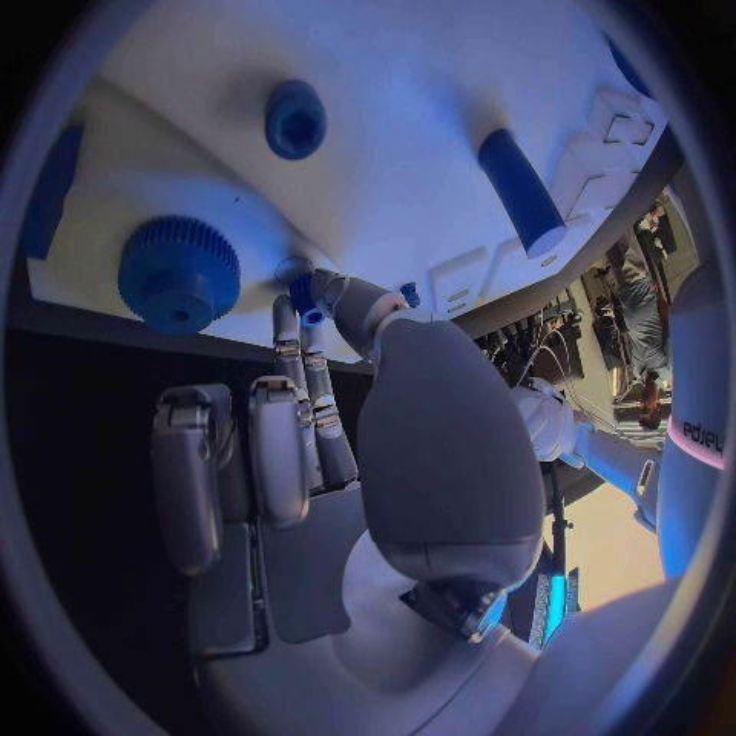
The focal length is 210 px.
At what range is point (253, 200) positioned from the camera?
0.218 feet

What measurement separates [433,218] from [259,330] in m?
0.144

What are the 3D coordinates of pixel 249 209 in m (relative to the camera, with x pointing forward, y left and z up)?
(0.069, 0.047, 0.053)

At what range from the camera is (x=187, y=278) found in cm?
6.6

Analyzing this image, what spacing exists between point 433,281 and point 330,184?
0.387 feet

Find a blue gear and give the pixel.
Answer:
(178, 275)

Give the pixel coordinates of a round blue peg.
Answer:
(295,117)

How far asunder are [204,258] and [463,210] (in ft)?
0.444

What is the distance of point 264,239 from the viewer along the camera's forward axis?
0.086 m

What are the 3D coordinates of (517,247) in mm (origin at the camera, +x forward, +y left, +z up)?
(140, -136, 84)

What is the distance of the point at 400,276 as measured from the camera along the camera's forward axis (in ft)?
0.516

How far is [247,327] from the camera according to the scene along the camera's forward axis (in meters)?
0.148

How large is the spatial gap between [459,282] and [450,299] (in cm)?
3.4

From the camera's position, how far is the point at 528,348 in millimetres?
648

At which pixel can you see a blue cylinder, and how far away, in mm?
(519, 189), 47 mm

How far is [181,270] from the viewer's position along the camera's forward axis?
6.3 cm

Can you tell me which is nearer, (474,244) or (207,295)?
(207,295)

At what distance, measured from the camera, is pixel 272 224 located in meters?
0.081

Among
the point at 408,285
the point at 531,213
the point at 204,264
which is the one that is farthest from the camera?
the point at 408,285

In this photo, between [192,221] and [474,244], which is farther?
[474,244]
